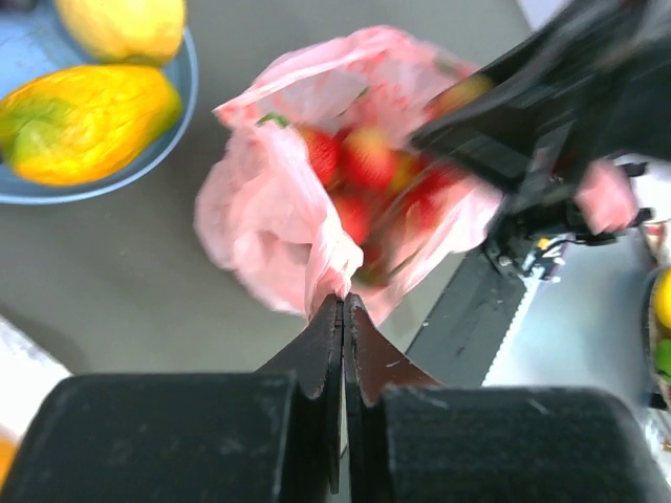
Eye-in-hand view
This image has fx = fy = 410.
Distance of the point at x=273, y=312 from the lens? 34.6 centimeters
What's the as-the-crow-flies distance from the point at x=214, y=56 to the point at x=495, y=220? 36.8 centimeters
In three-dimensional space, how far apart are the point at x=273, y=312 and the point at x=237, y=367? 5.2 centimeters
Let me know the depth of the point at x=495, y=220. 51.3 centimeters
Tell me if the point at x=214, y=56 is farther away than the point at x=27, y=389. yes
